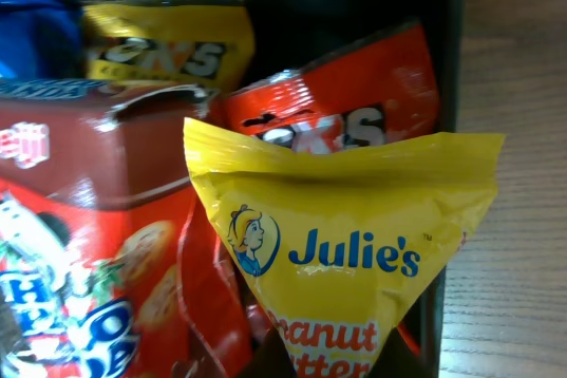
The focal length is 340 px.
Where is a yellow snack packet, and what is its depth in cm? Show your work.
Pixel: (178, 41)
Edge pixels: (90, 45), (253, 45)
Size in the image = 253 − 90 = 163 px
True size ≈ 6.8 cm
Distance from the camera = focal length × true size / size in the image = 340 × 6.8 / 163 = 14.2 cm
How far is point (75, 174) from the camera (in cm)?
8.3
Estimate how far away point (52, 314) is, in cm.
9.6
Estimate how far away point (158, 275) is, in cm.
10.4
